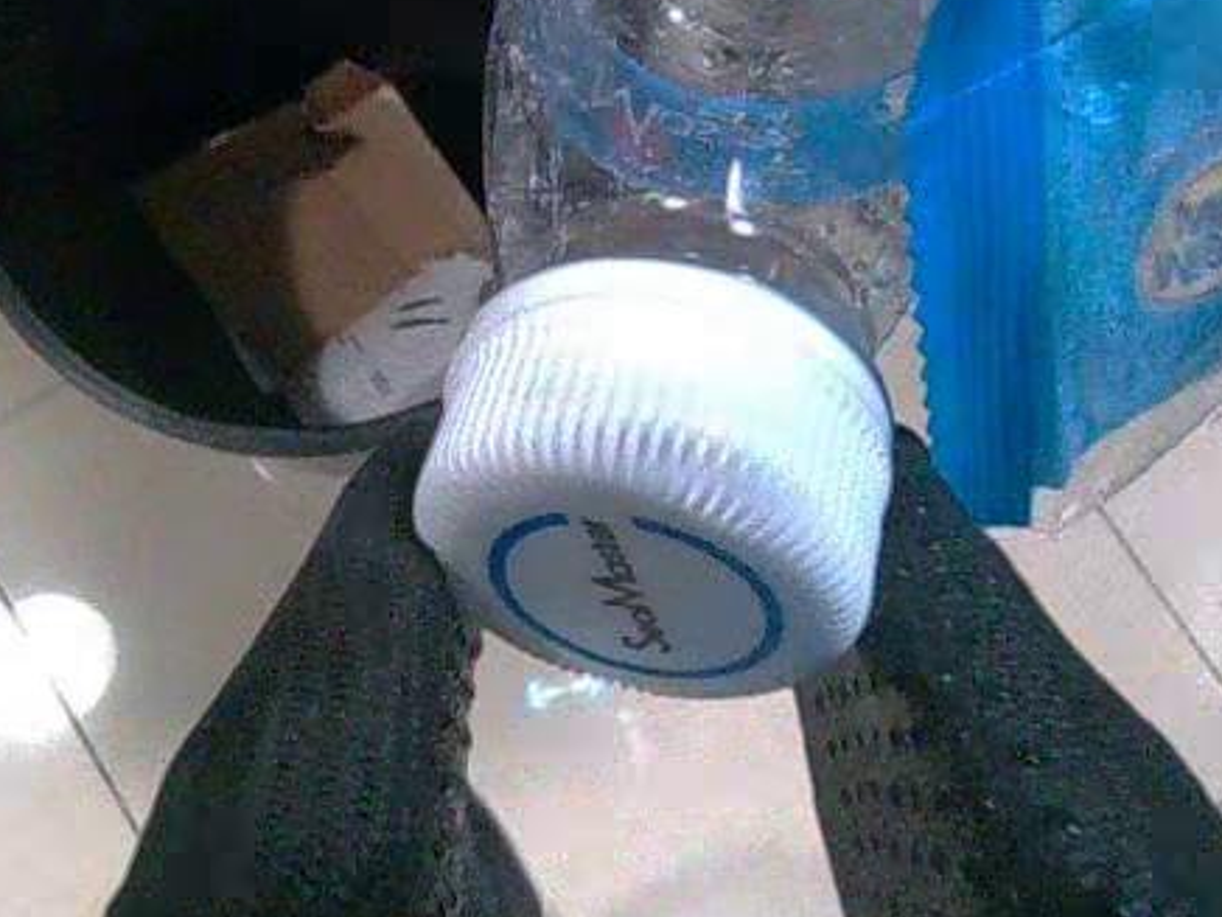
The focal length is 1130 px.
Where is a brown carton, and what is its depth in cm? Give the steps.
Pixel: (318, 234)
Endpoints: (227, 333), (455, 175)
Size in the image = sqrt((455 - 227)^2 + (333 - 175)^2) = 277 px
Physical size: about 15.1 cm
Depth = focal length * physical size / size in the image = 1130 * 15.1 / 277 = 61.6 cm
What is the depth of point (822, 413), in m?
0.067
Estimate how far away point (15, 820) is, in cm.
60.5
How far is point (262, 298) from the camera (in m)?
0.612
